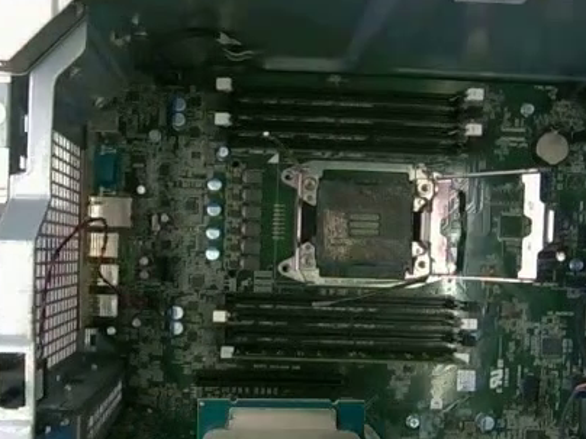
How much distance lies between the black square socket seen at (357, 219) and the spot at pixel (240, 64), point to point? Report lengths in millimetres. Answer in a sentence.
Going straight from the black square socket seen at (357, 219) to the spot at pixel (240, 64) covers 118 mm.
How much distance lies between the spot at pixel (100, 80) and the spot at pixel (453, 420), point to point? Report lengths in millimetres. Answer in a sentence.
Going straight from the spot at pixel (100, 80) to the spot at pixel (453, 420) covers 286 mm.
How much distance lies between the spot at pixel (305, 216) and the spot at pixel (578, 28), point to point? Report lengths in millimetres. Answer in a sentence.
Going straight from the spot at pixel (305, 216) to the spot at pixel (578, 28) covers 169 mm.
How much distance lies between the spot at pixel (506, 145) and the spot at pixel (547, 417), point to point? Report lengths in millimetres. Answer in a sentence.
Going straight from the spot at pixel (506, 145) to the spot at pixel (547, 417) covers 174 mm.
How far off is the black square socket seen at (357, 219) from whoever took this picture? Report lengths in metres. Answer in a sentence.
The black square socket seen at (357, 219) sits 0.358 m from the camera.
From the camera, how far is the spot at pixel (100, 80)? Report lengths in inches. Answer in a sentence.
The camera is separated from the spot at pixel (100, 80) by 10.5 in.
